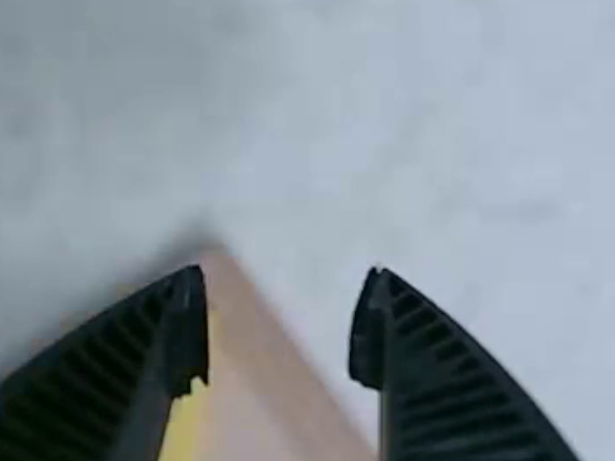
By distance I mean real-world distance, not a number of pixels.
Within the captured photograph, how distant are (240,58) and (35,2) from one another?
4.8 centimetres

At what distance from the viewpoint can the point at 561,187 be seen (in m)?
0.195

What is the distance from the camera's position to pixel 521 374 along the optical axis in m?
0.199

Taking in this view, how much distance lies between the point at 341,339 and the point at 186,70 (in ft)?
0.241

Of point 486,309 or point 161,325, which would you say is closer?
point 161,325

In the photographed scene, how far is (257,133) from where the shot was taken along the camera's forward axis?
183 millimetres

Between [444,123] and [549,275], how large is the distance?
0.147 ft

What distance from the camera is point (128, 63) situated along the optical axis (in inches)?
6.93

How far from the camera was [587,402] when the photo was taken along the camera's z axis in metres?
0.202

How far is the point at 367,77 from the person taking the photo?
0.185 meters

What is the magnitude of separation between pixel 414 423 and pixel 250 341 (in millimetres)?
89

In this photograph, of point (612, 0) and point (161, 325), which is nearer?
point (161, 325)

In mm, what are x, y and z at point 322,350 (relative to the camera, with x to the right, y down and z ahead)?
(3, 28, 191)

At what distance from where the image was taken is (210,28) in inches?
7.01

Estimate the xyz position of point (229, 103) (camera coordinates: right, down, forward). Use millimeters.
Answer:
(-18, -29, 181)

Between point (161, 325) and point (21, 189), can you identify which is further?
point (21, 189)

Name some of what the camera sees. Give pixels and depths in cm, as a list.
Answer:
- square wooden tray [269,451]: 19.0 cm

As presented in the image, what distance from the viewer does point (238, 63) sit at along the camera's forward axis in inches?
7.08
